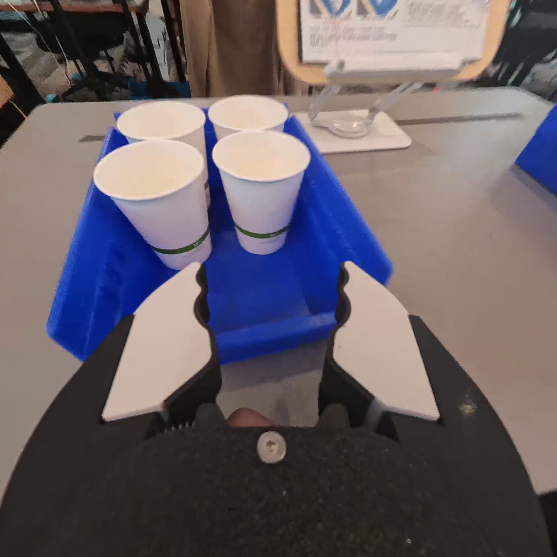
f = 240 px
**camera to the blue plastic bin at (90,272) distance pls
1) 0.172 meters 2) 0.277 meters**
1

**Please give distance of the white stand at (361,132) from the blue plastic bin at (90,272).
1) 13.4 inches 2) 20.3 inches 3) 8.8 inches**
2

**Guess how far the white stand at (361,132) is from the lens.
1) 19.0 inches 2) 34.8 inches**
1

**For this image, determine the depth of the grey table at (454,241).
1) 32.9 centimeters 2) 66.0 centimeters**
1

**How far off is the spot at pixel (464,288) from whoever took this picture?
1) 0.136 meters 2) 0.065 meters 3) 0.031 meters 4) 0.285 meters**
4

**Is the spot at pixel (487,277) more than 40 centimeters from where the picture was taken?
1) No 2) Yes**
1

